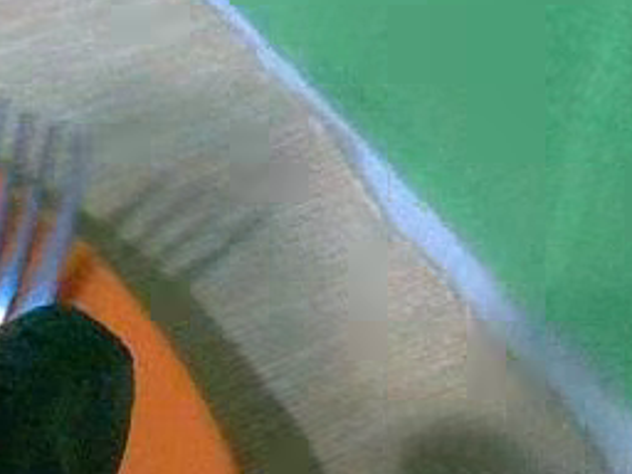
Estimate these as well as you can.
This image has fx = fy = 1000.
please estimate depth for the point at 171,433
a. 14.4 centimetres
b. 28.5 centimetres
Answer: a
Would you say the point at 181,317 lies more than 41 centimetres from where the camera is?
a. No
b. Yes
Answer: a
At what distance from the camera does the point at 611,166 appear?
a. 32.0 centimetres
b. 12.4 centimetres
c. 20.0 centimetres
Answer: b
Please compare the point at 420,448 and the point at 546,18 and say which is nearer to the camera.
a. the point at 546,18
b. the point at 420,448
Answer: a
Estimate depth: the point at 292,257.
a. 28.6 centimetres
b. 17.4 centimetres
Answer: b
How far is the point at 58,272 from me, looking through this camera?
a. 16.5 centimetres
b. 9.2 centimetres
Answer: a
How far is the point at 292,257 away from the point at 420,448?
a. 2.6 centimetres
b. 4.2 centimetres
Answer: b
